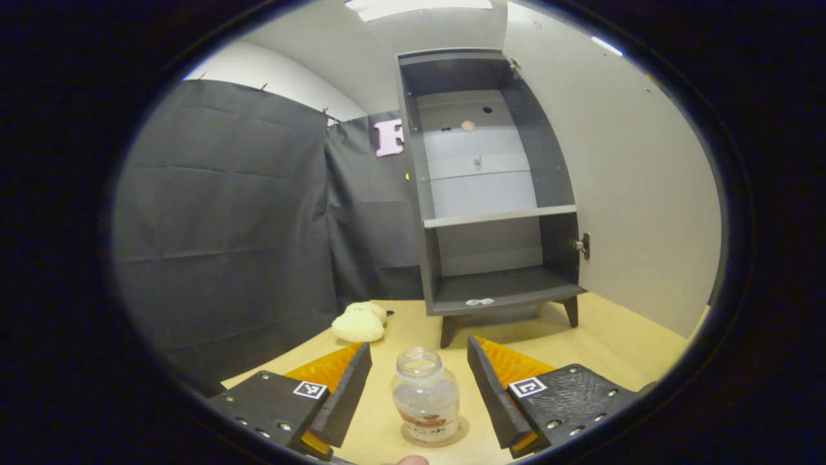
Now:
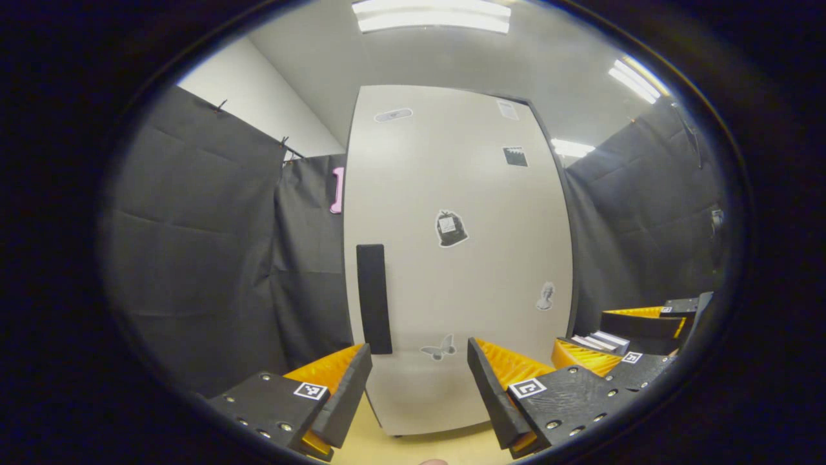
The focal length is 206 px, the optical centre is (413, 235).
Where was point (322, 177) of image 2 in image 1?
[365, 131]
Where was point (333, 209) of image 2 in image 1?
[378, 154]
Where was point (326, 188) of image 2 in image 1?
[370, 139]
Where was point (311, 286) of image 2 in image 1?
[365, 216]
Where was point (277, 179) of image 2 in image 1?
[325, 138]
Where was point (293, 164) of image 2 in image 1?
[336, 126]
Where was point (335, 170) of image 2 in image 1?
[376, 125]
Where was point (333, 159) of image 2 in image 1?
[372, 118]
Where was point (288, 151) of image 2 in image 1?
[329, 118]
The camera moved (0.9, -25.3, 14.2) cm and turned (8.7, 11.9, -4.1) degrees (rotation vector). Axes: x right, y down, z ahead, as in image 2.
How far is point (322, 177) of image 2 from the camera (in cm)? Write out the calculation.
Same point in image 1: (365, 131)
Lens distortion: too large to triangulate
Estimated depth ≈ 109.0 cm
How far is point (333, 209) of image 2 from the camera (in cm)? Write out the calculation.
Same point in image 1: (378, 154)
Lens distortion: too large to triangulate
Estimated depth ≈ 101.6 cm
